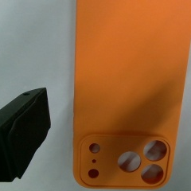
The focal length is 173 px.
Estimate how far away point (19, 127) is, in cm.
6.5
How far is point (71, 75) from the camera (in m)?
0.125
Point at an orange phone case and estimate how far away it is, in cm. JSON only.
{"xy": [131, 91], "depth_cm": 11.8}
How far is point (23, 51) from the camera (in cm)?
12.0
